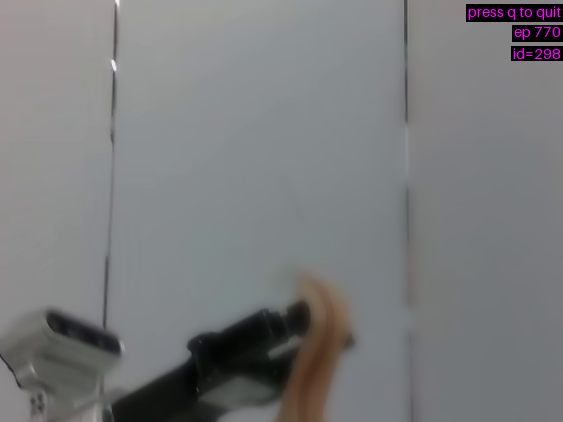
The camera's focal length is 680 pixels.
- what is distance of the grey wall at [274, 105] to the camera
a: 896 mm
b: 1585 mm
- a
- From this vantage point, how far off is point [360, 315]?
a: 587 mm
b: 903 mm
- b
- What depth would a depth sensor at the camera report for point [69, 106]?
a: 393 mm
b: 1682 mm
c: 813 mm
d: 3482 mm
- c
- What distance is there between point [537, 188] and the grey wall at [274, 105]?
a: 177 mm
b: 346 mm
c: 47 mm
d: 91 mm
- b
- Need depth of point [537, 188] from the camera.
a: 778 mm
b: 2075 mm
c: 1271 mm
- a
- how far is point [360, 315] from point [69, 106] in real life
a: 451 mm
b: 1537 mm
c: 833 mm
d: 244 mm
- a
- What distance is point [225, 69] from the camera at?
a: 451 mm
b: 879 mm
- b
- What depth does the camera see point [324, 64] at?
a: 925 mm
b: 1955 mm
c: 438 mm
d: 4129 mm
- a
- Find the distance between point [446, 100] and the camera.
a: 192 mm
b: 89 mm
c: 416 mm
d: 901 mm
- d
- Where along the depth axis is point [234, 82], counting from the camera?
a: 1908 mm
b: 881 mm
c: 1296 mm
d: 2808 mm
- b
